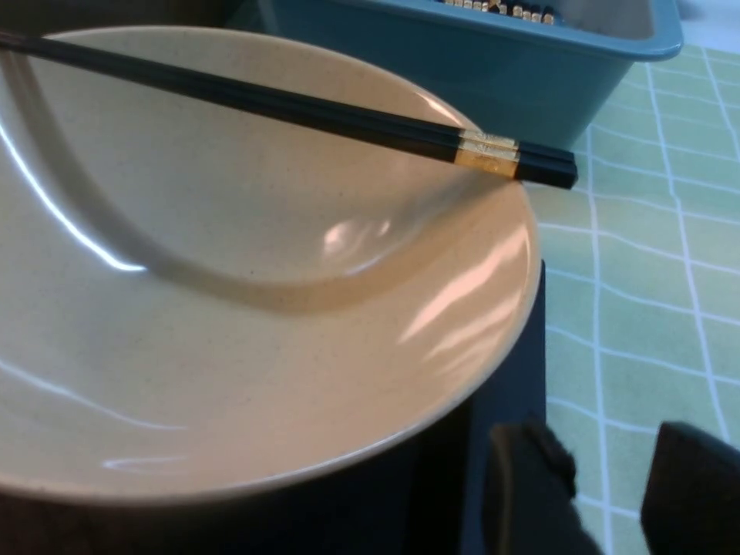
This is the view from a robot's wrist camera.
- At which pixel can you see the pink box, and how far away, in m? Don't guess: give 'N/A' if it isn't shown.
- N/A
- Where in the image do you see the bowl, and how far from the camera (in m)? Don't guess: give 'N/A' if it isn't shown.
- [154, 308], 0.267 m
